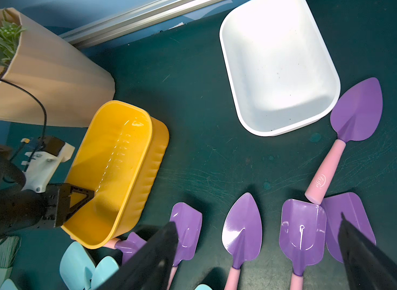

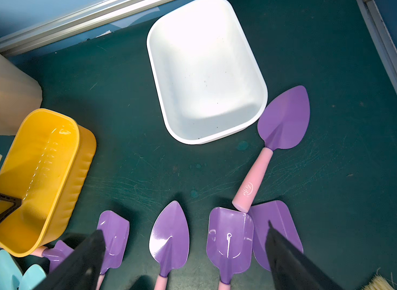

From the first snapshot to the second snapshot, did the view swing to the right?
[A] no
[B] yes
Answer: [B] yes
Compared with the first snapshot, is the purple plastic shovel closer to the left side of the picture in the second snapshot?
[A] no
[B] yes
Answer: [B] yes
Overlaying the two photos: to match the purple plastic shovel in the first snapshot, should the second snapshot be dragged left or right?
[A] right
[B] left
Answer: [A] right
